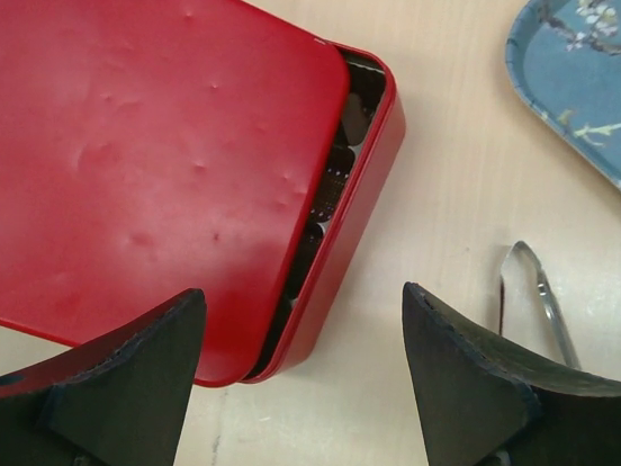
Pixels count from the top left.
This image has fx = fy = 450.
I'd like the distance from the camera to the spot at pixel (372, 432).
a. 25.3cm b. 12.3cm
a.
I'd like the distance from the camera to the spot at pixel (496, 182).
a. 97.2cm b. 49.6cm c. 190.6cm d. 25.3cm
d.
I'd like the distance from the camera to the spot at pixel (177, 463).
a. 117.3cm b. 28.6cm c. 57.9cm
b.
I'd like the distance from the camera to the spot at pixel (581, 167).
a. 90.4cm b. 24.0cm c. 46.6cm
b.
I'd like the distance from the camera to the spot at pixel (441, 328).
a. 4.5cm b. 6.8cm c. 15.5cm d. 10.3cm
d.
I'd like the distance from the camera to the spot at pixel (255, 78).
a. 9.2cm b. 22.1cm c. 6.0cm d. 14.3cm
b.
